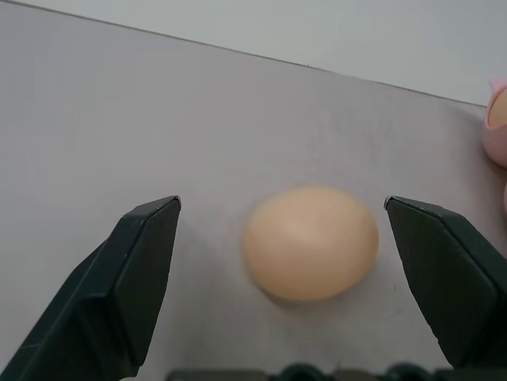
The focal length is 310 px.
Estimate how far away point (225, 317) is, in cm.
10.5
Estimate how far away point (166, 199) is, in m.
0.095
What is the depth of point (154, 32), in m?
0.188
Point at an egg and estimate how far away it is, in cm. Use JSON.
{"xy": [310, 238], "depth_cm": 9.2}
